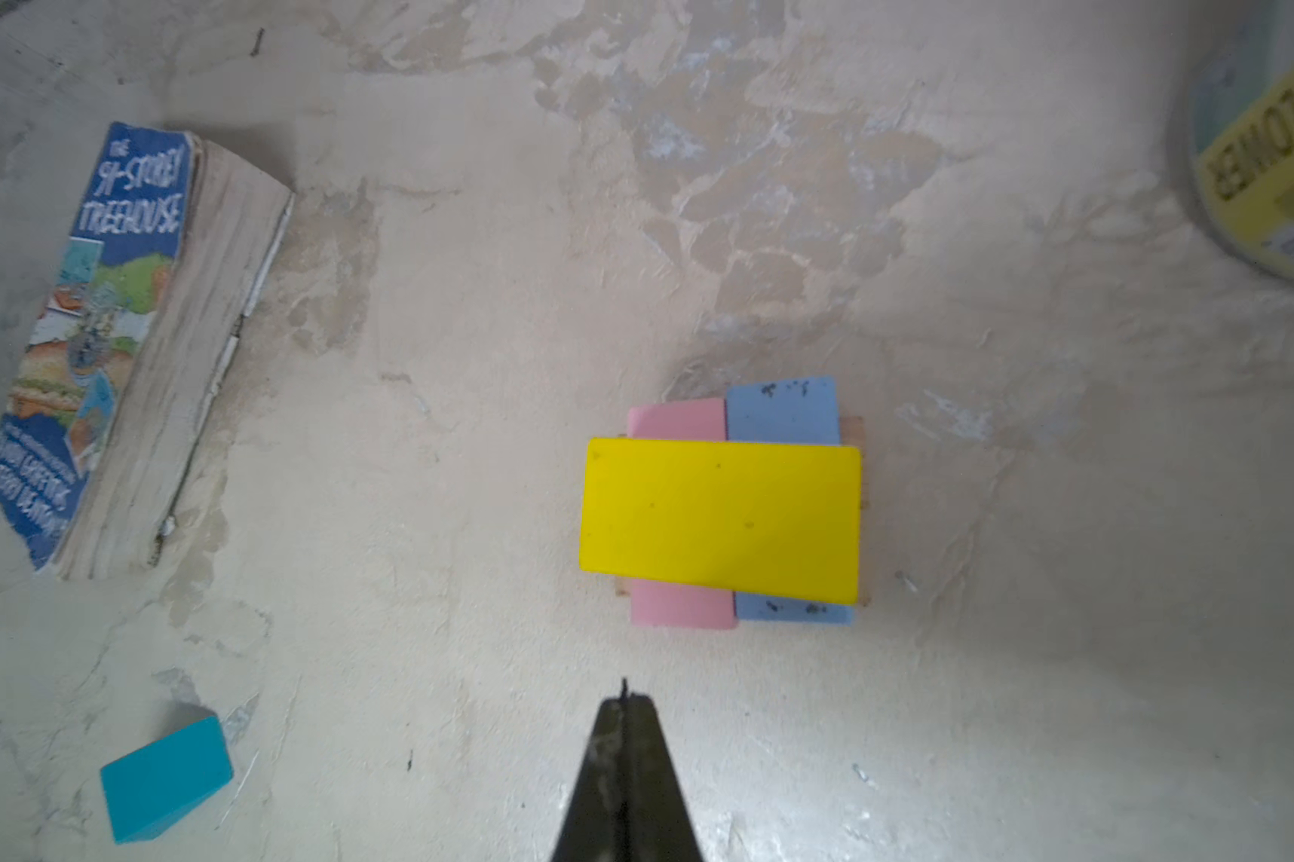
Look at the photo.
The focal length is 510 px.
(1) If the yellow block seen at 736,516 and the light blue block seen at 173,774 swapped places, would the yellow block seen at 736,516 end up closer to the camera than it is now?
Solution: No
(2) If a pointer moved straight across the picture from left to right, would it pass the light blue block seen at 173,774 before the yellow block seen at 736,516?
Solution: Yes
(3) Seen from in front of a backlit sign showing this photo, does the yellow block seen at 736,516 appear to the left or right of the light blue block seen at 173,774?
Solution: Right
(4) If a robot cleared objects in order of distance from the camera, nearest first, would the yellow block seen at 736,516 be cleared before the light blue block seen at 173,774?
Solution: Yes
